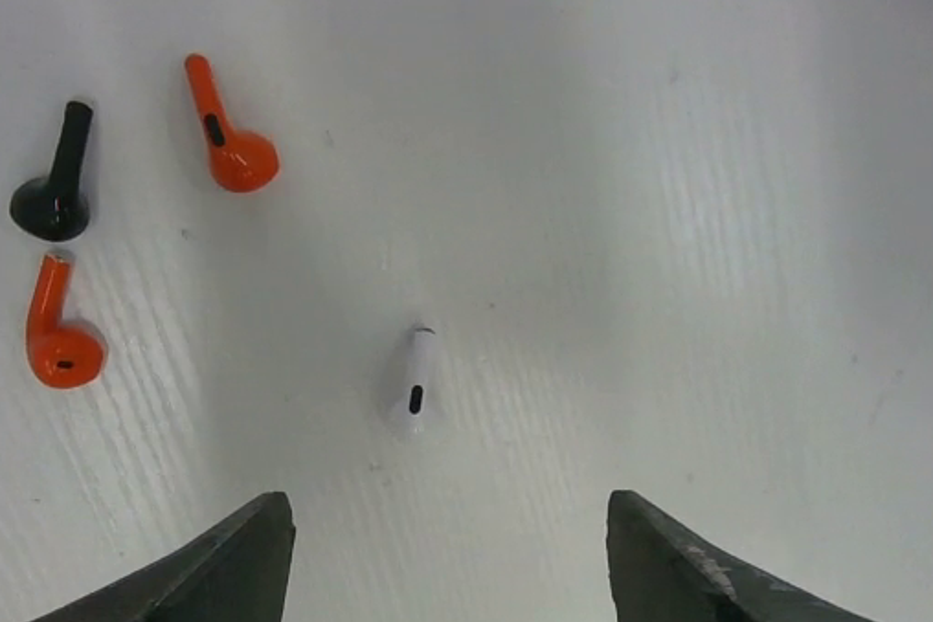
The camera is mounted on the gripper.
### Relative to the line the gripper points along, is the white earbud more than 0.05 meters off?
nope

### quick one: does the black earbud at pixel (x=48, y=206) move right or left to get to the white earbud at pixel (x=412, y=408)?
right

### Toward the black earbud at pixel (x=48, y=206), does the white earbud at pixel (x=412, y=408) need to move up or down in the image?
up

